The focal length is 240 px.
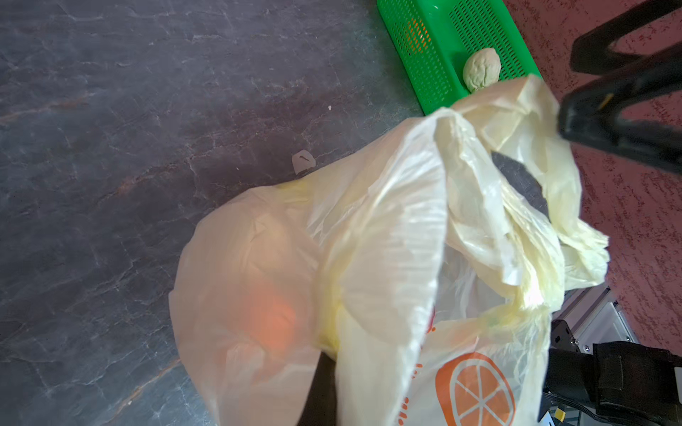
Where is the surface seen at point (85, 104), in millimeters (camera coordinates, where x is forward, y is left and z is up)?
(251, 266, 105)

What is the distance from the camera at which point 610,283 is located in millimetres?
524

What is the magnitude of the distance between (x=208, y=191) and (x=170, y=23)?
0.22 metres

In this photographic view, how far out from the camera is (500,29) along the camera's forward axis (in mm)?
495

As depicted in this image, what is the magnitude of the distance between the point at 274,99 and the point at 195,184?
0.15m

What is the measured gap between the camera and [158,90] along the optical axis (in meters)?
0.28

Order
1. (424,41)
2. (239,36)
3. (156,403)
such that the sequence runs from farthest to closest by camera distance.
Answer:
(424,41) → (239,36) → (156,403)

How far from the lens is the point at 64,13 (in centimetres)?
26.7

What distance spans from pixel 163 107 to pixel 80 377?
254 millimetres

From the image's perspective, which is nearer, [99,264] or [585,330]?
[99,264]

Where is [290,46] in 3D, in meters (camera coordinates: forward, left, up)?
(0.378, 0.077, 0.244)

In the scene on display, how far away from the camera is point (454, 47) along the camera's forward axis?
0.55m

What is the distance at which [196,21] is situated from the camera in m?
0.33

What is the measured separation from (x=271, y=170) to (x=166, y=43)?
0.20 metres

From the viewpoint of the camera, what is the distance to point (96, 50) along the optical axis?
0.27 metres

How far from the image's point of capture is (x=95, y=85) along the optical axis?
0.26 metres

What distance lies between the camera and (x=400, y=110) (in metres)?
0.43

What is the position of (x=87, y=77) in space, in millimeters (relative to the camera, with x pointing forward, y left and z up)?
(259, 272, 136)

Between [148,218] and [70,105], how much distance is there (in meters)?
0.14

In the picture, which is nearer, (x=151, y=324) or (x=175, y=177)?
(x=151, y=324)

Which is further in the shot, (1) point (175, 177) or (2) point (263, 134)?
(2) point (263, 134)

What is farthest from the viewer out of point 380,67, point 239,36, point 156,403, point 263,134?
point 380,67

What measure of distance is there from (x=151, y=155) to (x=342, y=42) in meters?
0.35
